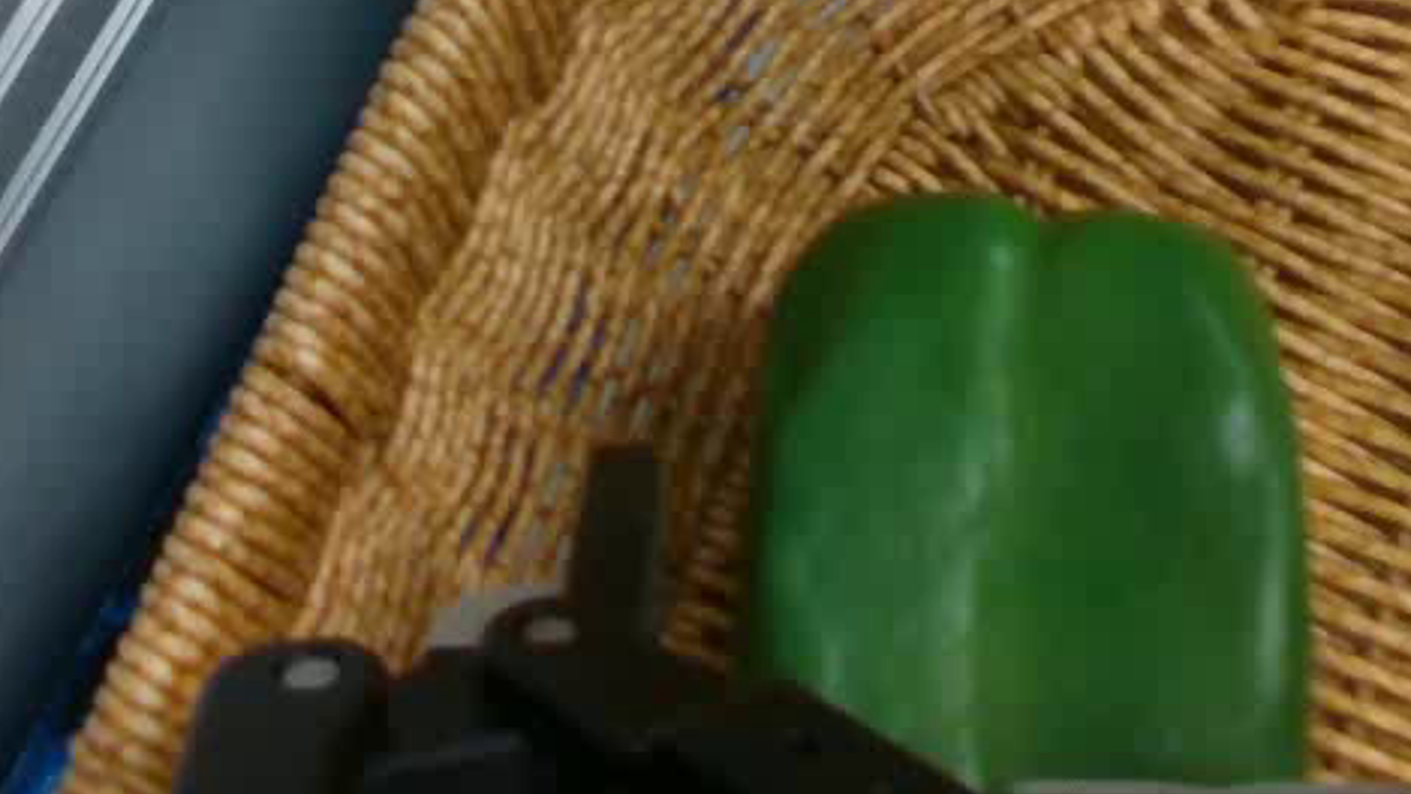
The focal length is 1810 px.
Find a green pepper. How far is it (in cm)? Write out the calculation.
Location: (1036, 491)
Endpoints: (750, 496), (1304, 496)
Apparent span = 1304 - 750 = 554 px
Actual span ≈ 6.1 cm
Distance = focal length · actual span / apparent span = 1810 · 6.1 / 554 = 19.9 cm
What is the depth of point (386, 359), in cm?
22.1
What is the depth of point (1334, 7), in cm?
27.9
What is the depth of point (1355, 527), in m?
0.26
